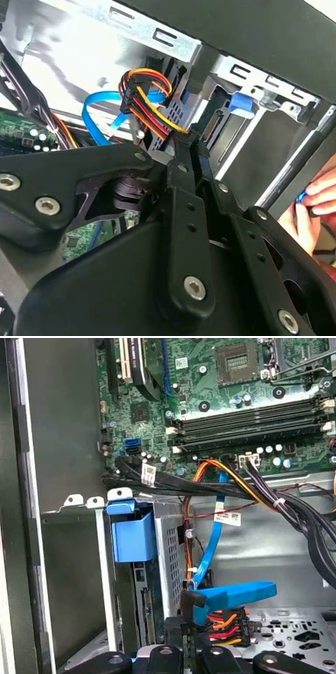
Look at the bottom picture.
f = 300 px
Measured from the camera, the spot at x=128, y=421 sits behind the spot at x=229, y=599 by 19.6 centimetres.
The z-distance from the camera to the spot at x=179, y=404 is 33.2 centimetres.
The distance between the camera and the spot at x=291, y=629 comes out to 28.6 centimetres.
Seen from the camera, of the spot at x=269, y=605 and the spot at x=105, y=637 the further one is the spot at x=269, y=605.
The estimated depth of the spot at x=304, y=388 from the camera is 29.9 centimetres.
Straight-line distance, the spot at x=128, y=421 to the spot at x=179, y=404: 6.1 centimetres.
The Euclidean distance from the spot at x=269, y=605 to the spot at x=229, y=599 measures 19.9 centimetres.
